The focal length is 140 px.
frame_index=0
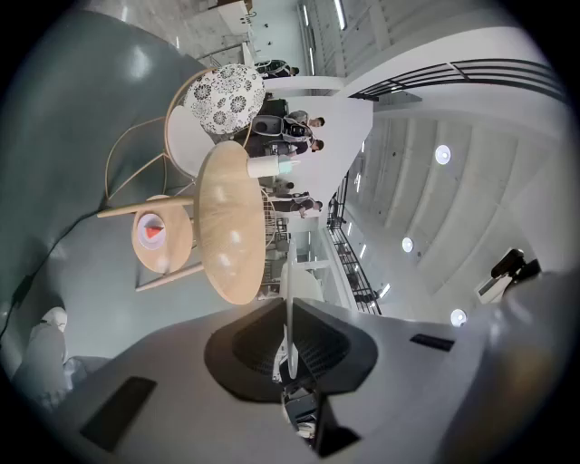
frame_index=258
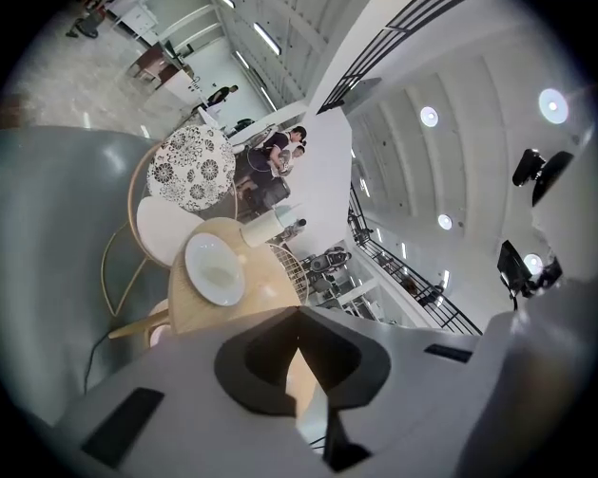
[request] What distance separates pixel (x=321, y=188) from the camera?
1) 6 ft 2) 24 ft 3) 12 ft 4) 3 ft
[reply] 3
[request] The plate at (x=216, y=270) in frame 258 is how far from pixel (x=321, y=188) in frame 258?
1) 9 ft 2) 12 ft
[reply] 2
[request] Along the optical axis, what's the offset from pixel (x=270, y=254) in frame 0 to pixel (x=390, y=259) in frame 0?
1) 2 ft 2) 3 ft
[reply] 2
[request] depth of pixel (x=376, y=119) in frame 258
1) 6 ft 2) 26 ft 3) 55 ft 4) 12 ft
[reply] 4
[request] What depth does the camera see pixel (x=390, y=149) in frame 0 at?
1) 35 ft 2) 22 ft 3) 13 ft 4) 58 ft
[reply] 3
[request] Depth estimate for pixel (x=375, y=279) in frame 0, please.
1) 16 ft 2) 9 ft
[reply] 1
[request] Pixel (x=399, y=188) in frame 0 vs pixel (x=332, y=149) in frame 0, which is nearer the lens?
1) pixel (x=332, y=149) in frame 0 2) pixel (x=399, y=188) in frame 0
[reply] 1
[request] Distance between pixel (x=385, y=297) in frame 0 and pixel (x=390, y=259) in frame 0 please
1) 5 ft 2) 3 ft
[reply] 1
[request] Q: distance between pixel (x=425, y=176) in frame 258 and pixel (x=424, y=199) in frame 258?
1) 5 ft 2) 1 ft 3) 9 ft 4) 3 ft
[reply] 4
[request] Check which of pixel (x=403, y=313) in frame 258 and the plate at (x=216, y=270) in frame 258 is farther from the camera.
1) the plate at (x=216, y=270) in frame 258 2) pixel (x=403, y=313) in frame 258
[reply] 2
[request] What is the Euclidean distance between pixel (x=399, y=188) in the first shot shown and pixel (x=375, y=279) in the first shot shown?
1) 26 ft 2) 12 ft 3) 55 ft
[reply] 2
